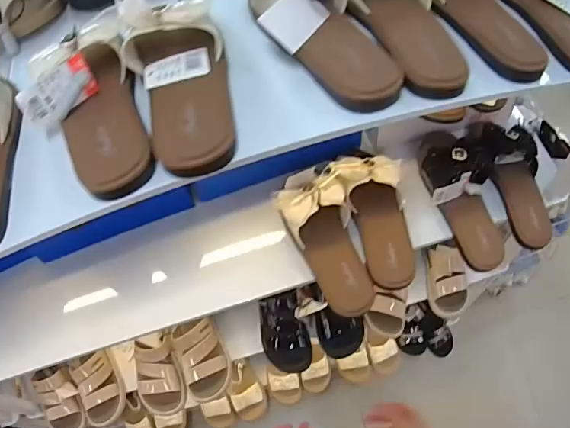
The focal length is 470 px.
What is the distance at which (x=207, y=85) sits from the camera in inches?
15.87

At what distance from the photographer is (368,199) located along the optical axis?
720 millimetres

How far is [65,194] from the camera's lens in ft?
1.296

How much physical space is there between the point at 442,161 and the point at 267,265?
1.073ft

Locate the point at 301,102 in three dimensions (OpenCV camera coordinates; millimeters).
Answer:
(16, -101, 419)

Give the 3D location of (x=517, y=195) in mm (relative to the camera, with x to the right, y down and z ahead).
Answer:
(374, -47, 695)

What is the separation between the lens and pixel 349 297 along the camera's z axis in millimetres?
651

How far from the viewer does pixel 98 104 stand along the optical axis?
1.345 ft

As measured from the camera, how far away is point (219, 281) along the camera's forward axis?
30.25 inches

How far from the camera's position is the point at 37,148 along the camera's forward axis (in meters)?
0.425

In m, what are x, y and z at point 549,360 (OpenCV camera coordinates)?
(0.941, 0.447, 1.402)

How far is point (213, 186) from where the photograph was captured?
0.736 meters

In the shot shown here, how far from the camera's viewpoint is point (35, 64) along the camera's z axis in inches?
15.36
